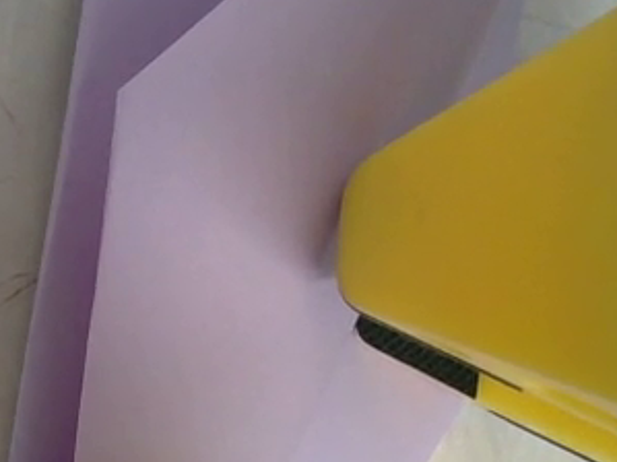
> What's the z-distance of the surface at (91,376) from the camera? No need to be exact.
9 centimetres.
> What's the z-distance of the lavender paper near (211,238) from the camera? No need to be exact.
10 centimetres.
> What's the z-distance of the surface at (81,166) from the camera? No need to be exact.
9 centimetres.
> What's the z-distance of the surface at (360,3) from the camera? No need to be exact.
12 centimetres.
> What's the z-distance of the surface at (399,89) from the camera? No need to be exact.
13 centimetres.
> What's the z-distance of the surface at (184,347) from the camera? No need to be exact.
10 centimetres.
